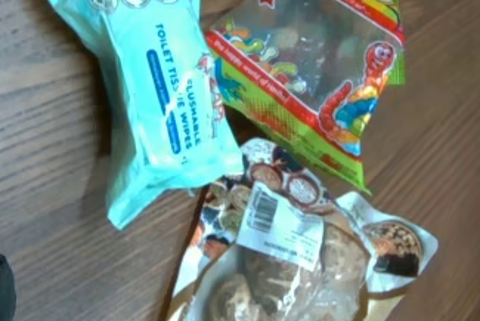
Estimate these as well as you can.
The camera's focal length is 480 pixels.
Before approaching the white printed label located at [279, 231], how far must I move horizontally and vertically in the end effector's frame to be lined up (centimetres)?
Go 1.2cm to the right and 11.0cm down.
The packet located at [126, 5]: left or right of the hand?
It's left for the packet located at [126, 5].
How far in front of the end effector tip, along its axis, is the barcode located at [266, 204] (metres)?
It's 0.158m.
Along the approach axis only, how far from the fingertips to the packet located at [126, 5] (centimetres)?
14.8cm.
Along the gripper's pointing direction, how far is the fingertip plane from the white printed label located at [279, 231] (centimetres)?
Roughly 14.6cm ahead of the tips.
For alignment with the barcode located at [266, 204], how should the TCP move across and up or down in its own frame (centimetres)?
You'd move 0.4cm to the right and 10.1cm down.
